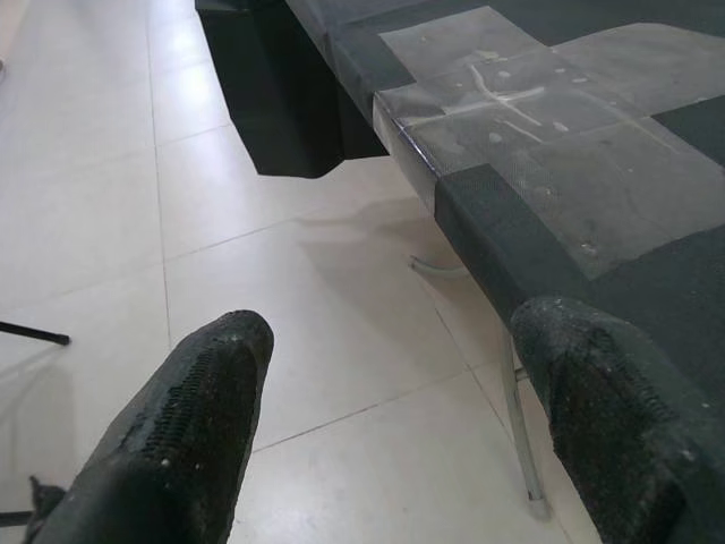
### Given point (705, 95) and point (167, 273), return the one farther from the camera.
point (167, 273)

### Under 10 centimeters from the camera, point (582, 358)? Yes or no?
yes

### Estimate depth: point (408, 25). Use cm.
~32.8 centimeters

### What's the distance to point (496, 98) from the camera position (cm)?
~25.5 centimeters

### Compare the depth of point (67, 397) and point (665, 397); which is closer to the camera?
point (665, 397)

